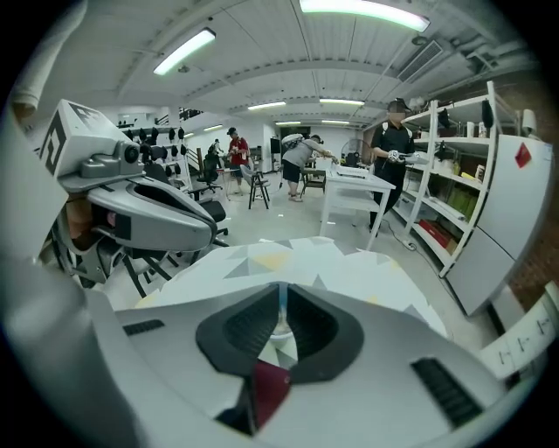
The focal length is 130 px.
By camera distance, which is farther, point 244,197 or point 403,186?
point 244,197

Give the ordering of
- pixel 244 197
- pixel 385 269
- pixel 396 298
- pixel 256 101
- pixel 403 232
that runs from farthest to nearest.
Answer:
1. pixel 256 101
2. pixel 244 197
3. pixel 403 232
4. pixel 385 269
5. pixel 396 298

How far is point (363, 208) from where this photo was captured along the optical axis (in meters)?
1.091

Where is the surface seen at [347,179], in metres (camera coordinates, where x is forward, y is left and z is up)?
(1.010, -0.522, 0.335)

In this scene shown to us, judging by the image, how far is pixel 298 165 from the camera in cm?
248.5

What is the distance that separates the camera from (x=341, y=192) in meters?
1.349

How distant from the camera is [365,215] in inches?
85.81

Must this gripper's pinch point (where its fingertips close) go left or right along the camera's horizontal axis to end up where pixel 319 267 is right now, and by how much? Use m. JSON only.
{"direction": "right", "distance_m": 0.087}

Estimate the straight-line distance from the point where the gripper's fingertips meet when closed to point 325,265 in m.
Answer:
0.216

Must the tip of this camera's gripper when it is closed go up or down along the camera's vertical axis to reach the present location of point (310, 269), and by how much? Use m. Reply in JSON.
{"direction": "down", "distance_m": 0.057}

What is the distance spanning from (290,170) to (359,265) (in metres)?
2.542

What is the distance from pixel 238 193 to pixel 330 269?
11.413 ft

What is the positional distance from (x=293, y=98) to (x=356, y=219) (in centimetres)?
437.7

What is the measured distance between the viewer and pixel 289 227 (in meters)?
1.908

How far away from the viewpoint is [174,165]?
2430 mm

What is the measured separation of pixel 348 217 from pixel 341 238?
0.689 metres

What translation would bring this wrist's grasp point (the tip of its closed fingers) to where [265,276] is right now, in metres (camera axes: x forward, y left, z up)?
(0.167, 0.033, -0.069)

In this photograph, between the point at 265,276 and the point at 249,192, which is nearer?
the point at 265,276

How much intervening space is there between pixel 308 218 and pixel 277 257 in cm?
189.1

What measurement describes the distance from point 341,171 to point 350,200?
289 millimetres

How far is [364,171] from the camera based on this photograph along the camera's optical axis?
41.07 inches

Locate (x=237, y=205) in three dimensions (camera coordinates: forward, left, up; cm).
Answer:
(267.7, 99.2, 31.7)

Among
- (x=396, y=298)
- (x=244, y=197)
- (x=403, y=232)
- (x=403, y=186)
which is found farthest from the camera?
(x=244, y=197)

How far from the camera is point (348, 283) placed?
0.241 metres

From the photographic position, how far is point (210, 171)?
139.22 inches

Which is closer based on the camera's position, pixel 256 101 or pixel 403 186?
pixel 403 186

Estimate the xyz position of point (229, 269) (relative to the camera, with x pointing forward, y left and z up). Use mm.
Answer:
(288, 130, -118)
